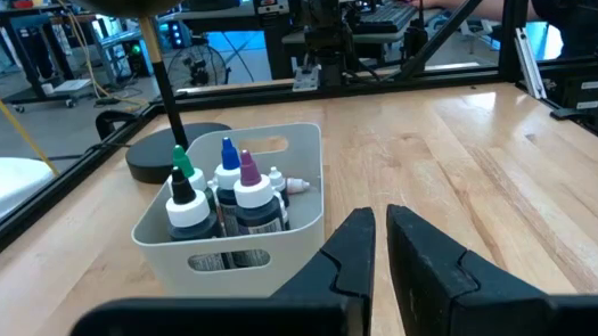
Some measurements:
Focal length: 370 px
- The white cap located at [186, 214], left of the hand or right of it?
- left
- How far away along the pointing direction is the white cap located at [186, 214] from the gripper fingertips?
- ~12.8 centimeters
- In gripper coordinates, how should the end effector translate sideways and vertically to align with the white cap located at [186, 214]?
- 11.9 centimeters to the left; 7.4 centimeters down
